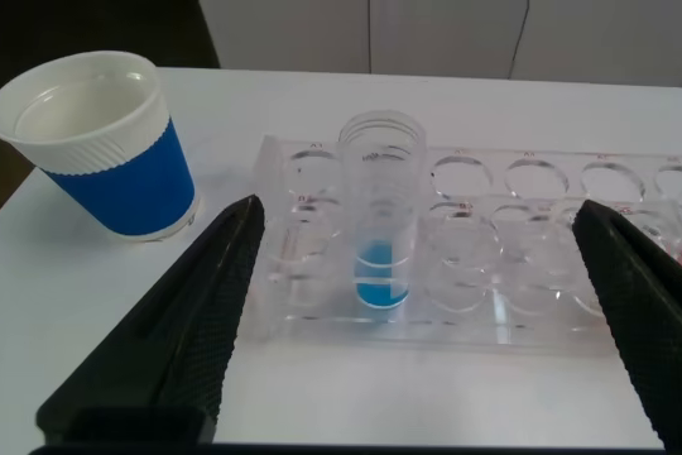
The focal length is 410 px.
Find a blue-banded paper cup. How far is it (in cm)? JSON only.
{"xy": [97, 139], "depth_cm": 18.9}
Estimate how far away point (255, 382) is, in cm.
20.5
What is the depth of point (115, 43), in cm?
177.9
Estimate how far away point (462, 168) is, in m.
0.294
